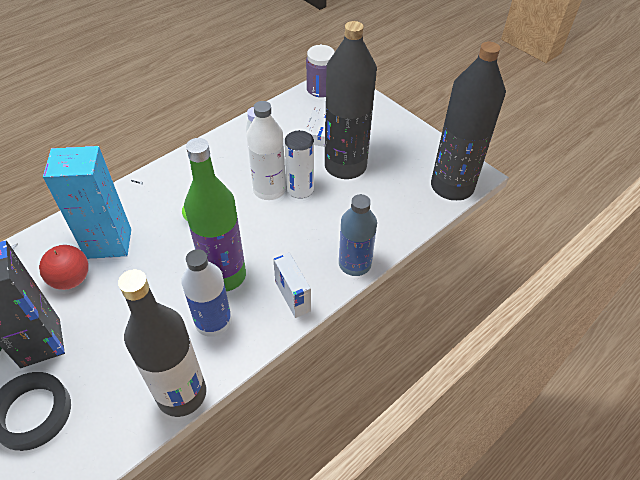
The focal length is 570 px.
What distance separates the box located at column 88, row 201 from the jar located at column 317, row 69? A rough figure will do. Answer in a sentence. The distance is about 2 ft.
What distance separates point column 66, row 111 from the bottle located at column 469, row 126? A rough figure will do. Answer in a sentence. The distance is about 6 ft.
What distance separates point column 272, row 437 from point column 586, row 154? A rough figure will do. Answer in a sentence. The distance is about 5 ft.
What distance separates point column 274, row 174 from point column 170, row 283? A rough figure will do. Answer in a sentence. The distance is about 1 ft.
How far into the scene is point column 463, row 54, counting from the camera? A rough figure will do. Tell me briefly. Looks like 8 ft.
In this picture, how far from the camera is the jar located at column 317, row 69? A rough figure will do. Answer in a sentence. The depth is 4 ft.
